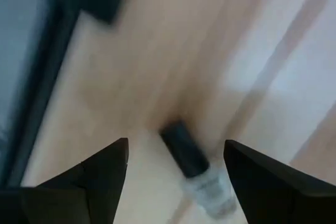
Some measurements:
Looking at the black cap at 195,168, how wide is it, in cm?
1.8 centimetres
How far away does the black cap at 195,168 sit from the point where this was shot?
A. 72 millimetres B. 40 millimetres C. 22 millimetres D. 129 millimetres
D.
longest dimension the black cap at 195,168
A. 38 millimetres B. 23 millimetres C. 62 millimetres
A.
